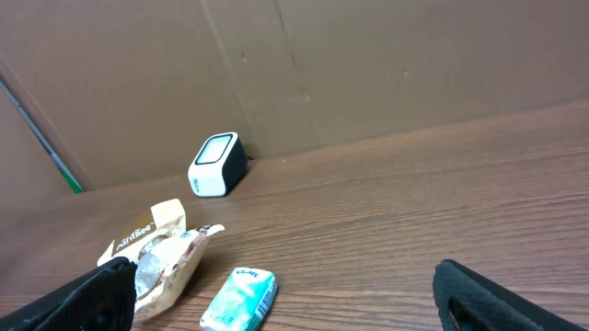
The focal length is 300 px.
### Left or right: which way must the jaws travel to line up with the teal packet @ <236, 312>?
Left, that's it.

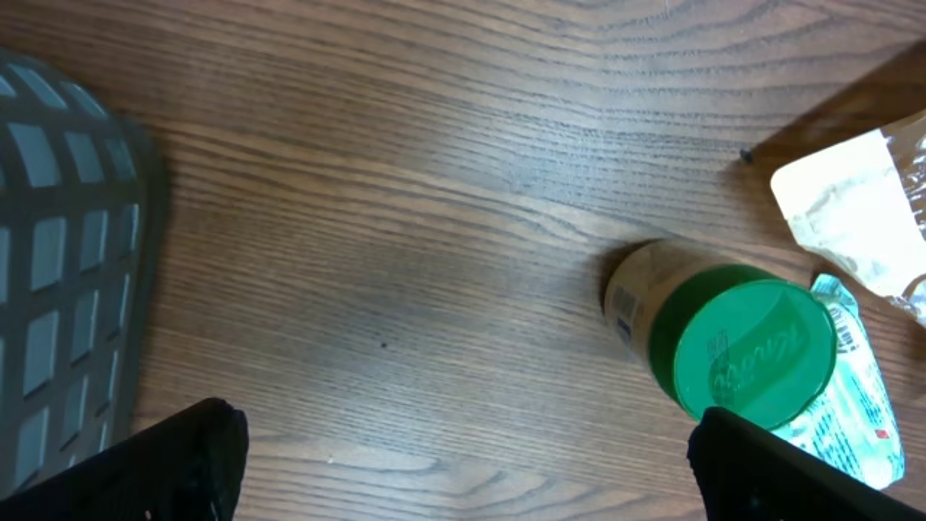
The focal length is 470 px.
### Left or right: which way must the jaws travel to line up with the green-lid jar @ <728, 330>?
Right, that's it.

